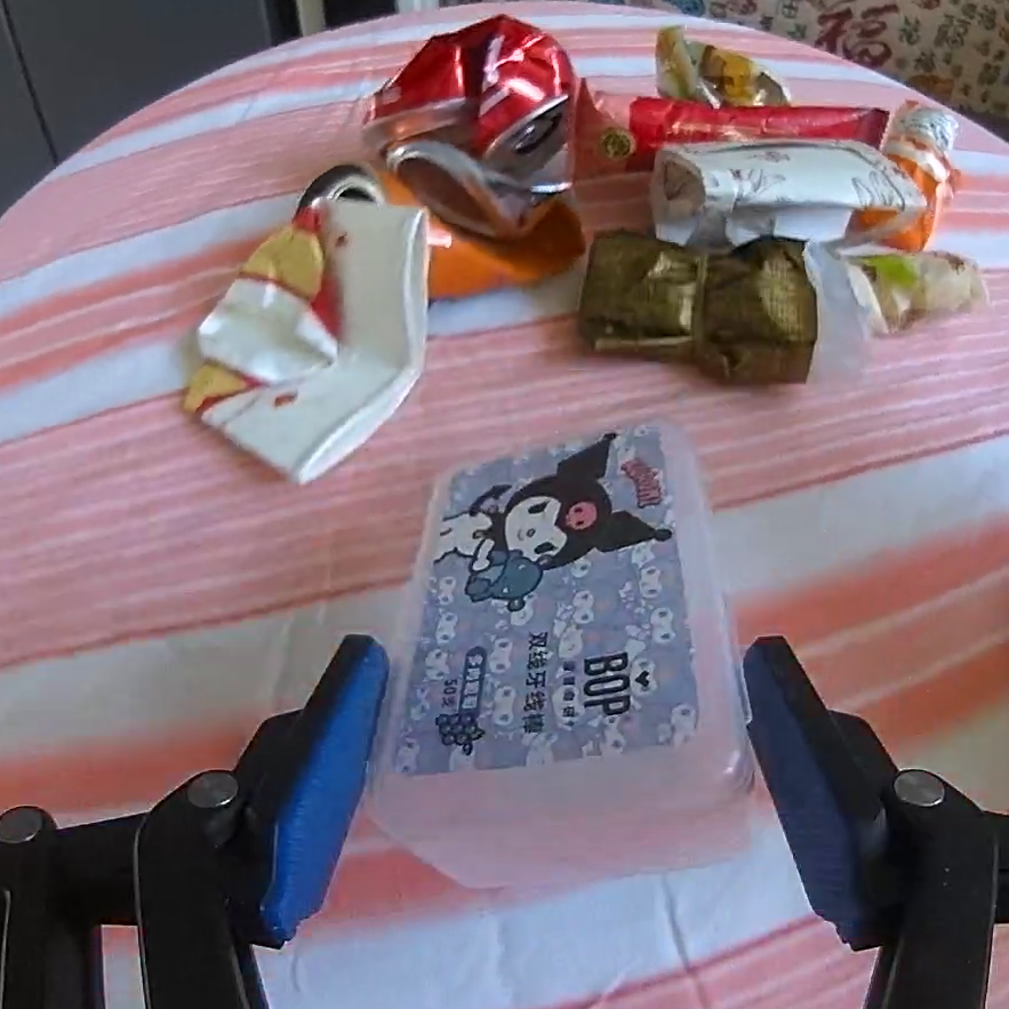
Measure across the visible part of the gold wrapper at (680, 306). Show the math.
Real span ≈ 7.3 cm
Edge pixels: (581, 302), (816, 313)
Span in pixels = sqrt((816 - 581)^2 + (313 - 302)^2) = 235 px
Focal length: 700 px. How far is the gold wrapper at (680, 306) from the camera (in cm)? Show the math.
Distance from the camera = focal length * real span / span in pixels = 700 * 7.3 / 235 = 21.7 cm
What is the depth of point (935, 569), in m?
0.17
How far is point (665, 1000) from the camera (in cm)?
11.0
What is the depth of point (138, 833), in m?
0.06
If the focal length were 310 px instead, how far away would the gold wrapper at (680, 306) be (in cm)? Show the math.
Distance from the camera = focal length * real span / span in pixels = 310 * 7.3 / 235 = 9.6 cm
